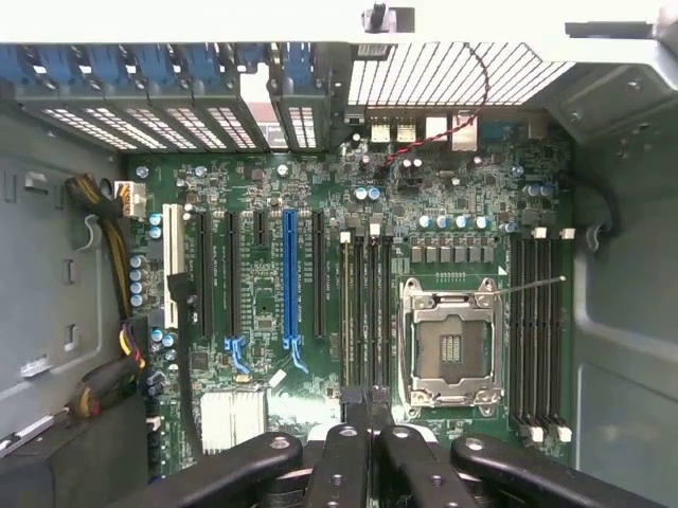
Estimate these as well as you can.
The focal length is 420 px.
Q: Please tell me the depth of the spot at x=355, y=364 as seen from the camera.
A: About 30.3 centimetres
Q: The spot at x=39, y=224 and the socket at x=450, y=343: which of them is farther from the lens?
A: The socket at x=450, y=343
Q: From the camera's point of view, is the spot at x=321, y=344 or the spot at x=429, y=88 farther away?
A: The spot at x=321, y=344
